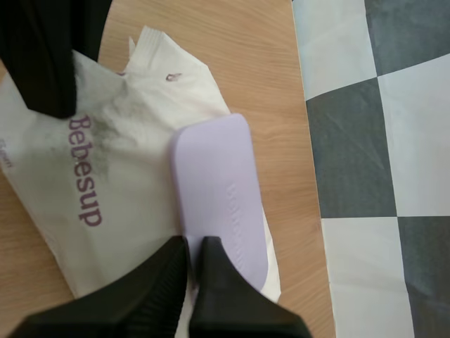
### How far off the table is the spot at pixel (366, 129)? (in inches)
Measured up from the table, the spot at pixel (366, 129) is at 2.6 inches.

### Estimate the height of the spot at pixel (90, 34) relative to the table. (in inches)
The spot at pixel (90, 34) is 3.3 inches above the table.

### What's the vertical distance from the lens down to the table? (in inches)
The camera is 7.6 inches above the table.

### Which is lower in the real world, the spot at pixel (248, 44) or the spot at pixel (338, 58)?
The one that's lower is the spot at pixel (248, 44).

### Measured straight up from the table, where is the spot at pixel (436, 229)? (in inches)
Measured up from the table, the spot at pixel (436, 229) is at 4.7 inches.

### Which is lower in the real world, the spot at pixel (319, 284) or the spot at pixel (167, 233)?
The one that's lower is the spot at pixel (319, 284).

